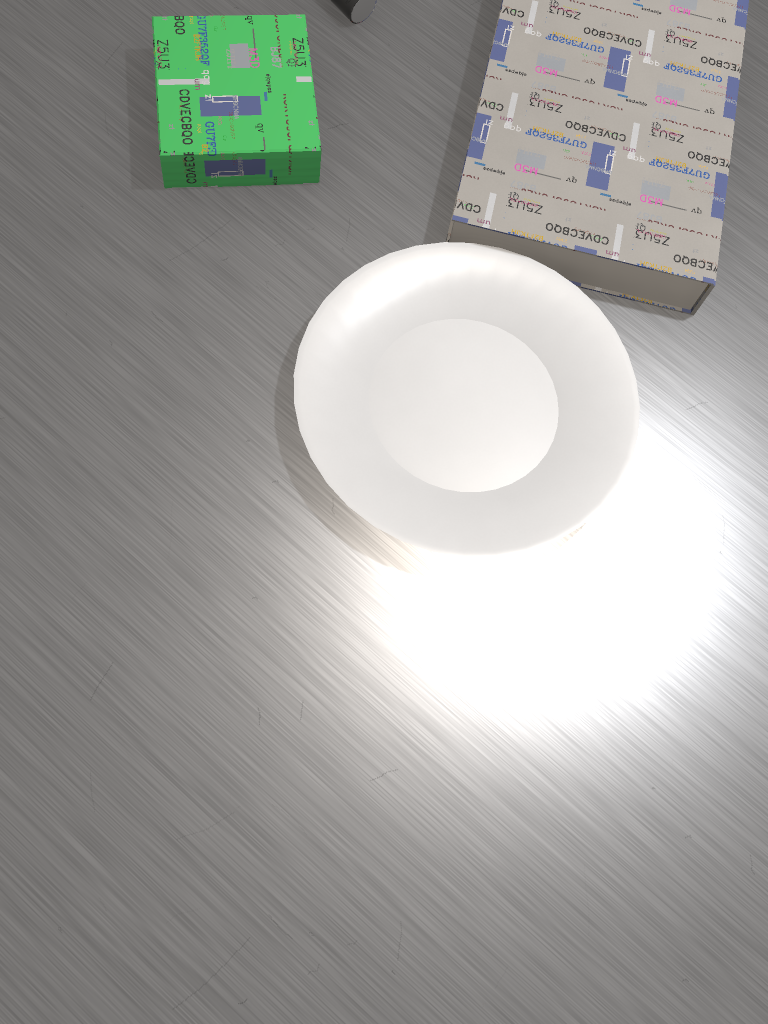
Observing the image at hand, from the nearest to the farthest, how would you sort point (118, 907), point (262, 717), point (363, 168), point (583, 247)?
point (118, 907) < point (262, 717) < point (583, 247) < point (363, 168)

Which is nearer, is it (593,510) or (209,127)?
(593,510)

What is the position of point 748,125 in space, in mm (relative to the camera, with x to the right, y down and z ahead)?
(196, -207, 564)

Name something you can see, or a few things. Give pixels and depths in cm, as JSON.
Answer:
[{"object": "plate", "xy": [466, 399], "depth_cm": 48.5}]

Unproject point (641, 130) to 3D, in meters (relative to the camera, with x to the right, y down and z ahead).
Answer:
(0.127, -0.189, 0.520)

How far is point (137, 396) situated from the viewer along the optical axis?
0.473 meters

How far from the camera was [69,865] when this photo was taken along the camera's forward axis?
1.320 feet

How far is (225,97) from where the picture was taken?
1.653 ft

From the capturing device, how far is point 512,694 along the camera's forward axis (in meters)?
0.443

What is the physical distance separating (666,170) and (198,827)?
0.372 meters

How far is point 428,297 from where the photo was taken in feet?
1.627

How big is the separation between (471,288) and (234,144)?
0.130 m

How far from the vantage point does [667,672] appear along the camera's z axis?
45.3 centimetres

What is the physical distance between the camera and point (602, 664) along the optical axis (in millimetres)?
452

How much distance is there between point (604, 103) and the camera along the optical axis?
524mm

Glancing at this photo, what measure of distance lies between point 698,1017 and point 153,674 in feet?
0.829

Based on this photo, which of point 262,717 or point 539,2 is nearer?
point 262,717
